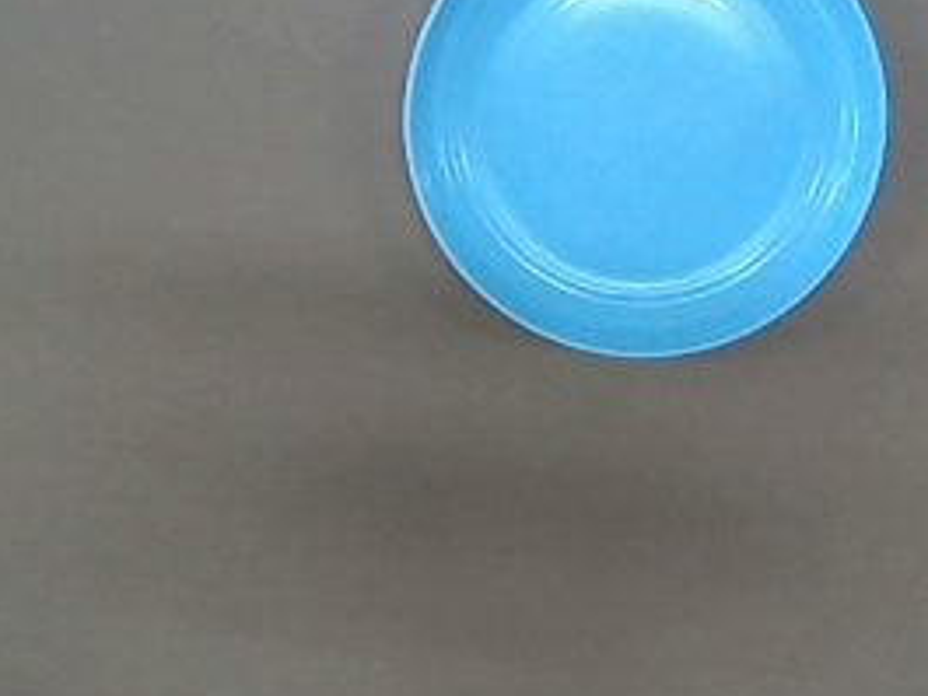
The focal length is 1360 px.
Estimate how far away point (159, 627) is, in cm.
62.5
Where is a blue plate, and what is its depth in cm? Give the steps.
Position in the image: (649, 78)
Edge pixels: (404, 117), (884, 117)
Size in pixels = 884 - 404 = 480 px
Actual size ≈ 19.6 cm
Distance = focal length * actual size / size in pixels = 1360 * 19.6 / 480 = 55.5 cm
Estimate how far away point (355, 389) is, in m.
0.60
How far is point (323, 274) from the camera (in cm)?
59.3
